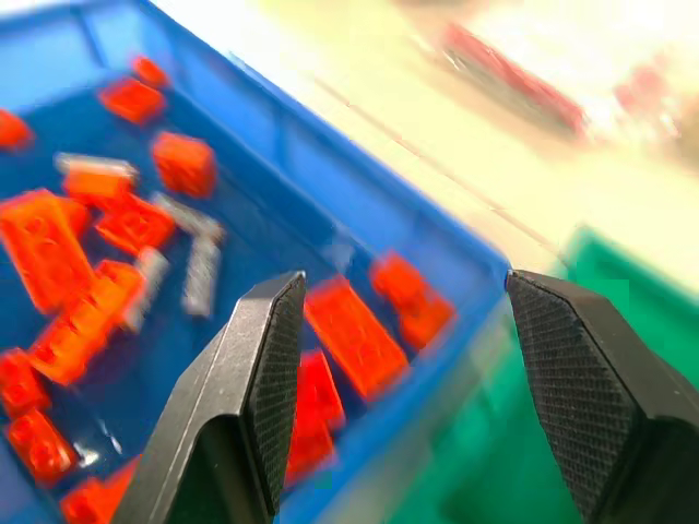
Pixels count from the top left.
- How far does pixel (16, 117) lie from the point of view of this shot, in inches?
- Looks like 11.3 inches.
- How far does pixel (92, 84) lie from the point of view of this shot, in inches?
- Looks like 12.2 inches.
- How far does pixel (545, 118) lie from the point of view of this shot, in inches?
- Looks like 14.9 inches.
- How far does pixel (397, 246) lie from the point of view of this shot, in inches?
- Looks like 9.5 inches.
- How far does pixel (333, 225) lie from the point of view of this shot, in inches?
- Looks like 10.4 inches.
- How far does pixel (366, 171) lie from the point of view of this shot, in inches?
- Looks like 8.9 inches.
